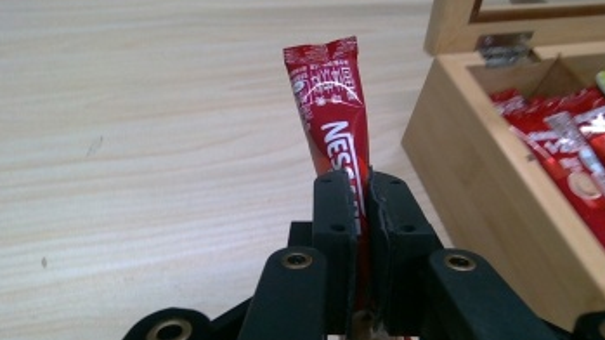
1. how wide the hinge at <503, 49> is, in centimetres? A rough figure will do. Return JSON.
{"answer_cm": 2}
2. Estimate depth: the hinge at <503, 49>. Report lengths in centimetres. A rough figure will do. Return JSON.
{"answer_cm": 22}
